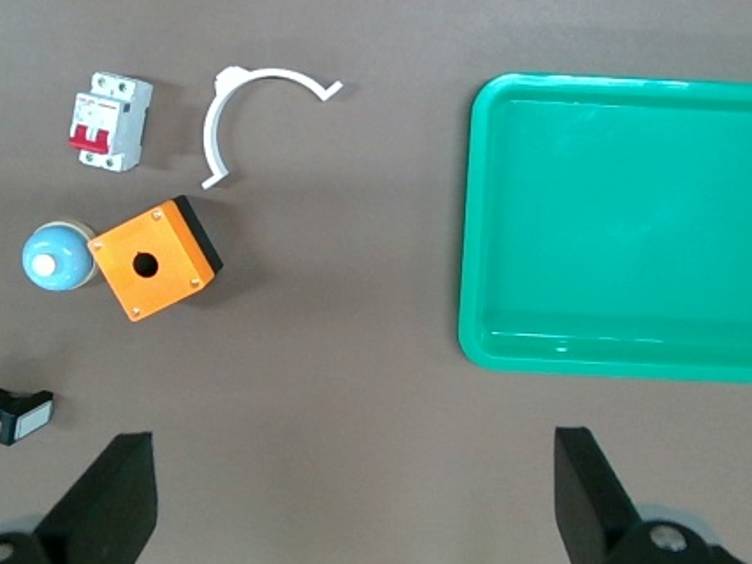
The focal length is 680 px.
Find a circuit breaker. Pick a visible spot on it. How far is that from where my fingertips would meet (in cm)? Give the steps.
Where the fingertips would meet: pixel (354, 441), depth: about 16.4 cm
Circuit breaker: pixel (108, 120), depth: about 54.3 cm
Ahead = object depth - fingertip depth = 54.3 - 16.4 = 37.9 cm
Right of the fingertips: about -22.2 cm
Down from the fingertips: about -11.9 cm
Total distance = sqrt(ahead^2 + right^2 + down^2) = sqrt(37.9^2 + (-22.2)^2 + (-11.9)^2) = 45.5 cm
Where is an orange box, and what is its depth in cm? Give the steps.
Location: (155, 260)
Opposite edges: (136, 218), (178, 301)
Apparent size = sqrt((178 - 136)^2 + (301 - 218)^2) = 93 px
Actual size: about 7.7 cm
Distance from the camera = focal length * actual size / apparent size = 680 * 7.7 / 93 = 56.3 cm
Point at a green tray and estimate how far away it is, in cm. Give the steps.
Location: (659, 225)
Opposite edges: (655, 376), (668, 81)
Apparent size = sqrt((668 - 655)^2 + (376 - 81)^2) = 295 px
Actual size: about 26.0 cm
Distance from the camera = focal length * actual size / apparent size = 680 * 26.0 / 295 = 59.9 cm
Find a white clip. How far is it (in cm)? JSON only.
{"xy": [232, 76], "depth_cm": 58.4}
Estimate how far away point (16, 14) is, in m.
0.594
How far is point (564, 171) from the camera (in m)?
0.603
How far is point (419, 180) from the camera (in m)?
0.609
